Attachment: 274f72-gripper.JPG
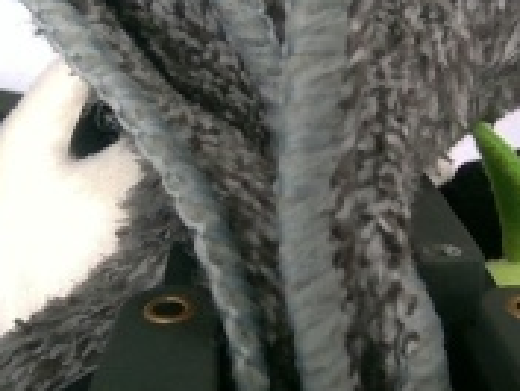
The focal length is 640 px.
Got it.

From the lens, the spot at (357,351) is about 7.1 centimeters away.
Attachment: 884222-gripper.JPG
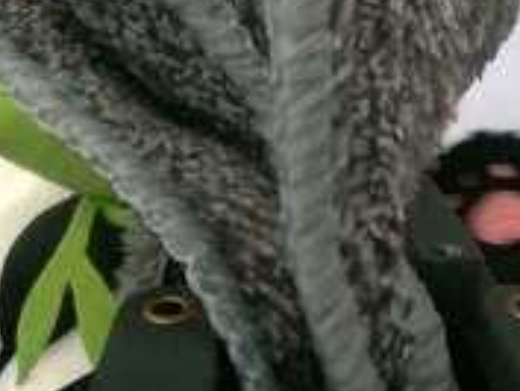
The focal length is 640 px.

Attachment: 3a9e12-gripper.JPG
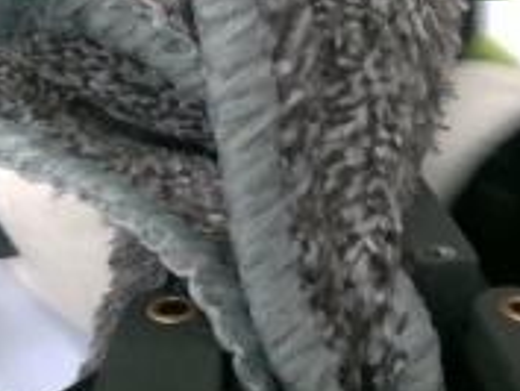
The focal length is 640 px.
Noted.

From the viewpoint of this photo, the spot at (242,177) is 6.7 centimeters away.
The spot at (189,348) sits 7.0 centimeters from the camera.
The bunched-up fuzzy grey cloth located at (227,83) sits 6.6 centimeters from the camera.
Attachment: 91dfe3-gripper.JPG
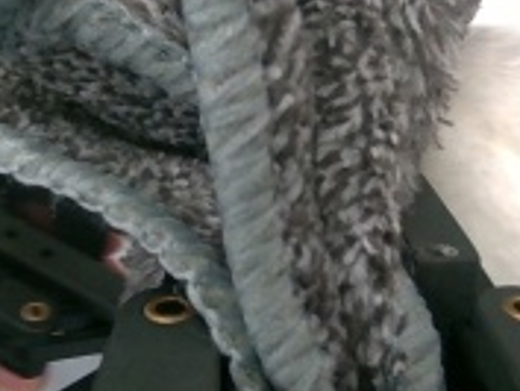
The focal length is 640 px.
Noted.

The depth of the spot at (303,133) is 7.1 centimeters.
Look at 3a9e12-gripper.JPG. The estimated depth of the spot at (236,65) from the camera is 6.6 centimeters.
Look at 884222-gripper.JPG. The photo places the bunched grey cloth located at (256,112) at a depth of 7.4 centimeters.
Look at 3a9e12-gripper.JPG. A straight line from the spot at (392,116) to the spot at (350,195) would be 1.2 centimeters long.
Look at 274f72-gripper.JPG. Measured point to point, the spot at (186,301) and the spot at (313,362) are 1.8 centimeters apart.
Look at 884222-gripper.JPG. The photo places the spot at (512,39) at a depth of 26.6 centimeters.
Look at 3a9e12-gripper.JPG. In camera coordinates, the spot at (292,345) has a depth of 6.8 centimeters.
